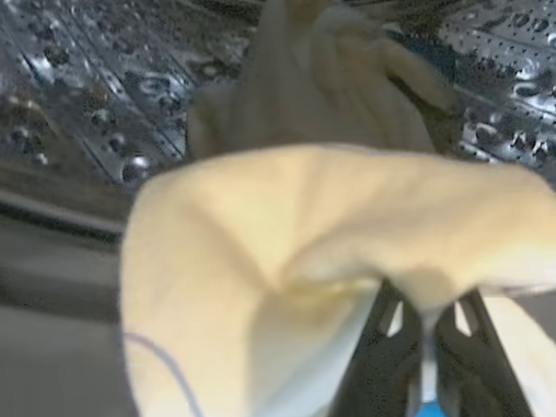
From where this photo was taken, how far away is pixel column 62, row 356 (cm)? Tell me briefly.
From the lens, pixel column 62, row 356 is about 16.8 cm away.

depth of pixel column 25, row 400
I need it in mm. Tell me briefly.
The camera is separated from pixel column 25, row 400 by 156 mm.

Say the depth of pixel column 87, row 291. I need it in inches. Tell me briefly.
From where the picture was taken, pixel column 87, row 291 is about 7.3 in away.

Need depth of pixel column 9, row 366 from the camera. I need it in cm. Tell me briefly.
Pixel column 9, row 366 lies at roughly 16.0 cm from the camera.

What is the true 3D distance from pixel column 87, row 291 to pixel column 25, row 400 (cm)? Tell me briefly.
From pixel column 87, row 291 to pixel column 25, row 400 it is 3.8 cm.

